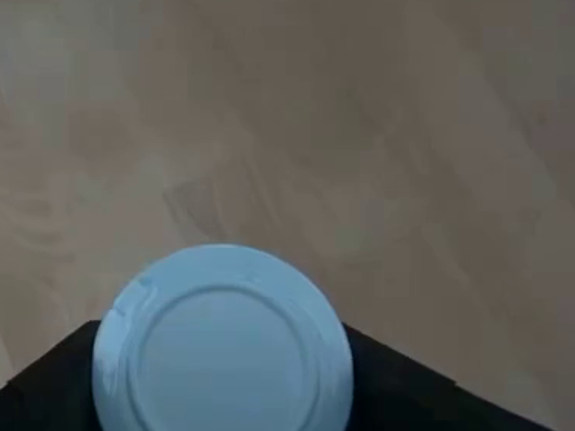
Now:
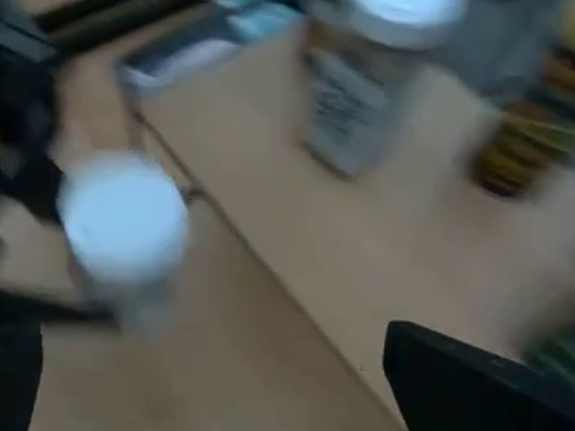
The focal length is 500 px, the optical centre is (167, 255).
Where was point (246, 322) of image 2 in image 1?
out of view
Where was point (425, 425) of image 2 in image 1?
on the gripper
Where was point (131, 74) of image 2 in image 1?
out of view
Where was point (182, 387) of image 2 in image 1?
[417, 75]
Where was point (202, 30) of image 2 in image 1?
out of view
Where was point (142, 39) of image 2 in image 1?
out of view
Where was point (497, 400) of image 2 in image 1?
on the gripper
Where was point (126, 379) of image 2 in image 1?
[299, 61]
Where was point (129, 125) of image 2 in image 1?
out of view
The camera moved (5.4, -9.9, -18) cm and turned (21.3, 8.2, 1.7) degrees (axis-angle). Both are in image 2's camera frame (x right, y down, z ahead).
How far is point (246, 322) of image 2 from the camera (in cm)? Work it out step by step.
Match in image 1: out of view, so can't triangulate
Estimated depth ≈ 41.8 cm
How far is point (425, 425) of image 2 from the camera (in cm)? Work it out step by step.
Match in image 1: it moves with the camera, so can't triangulate
Estimated depth ≈ 9.2 cm
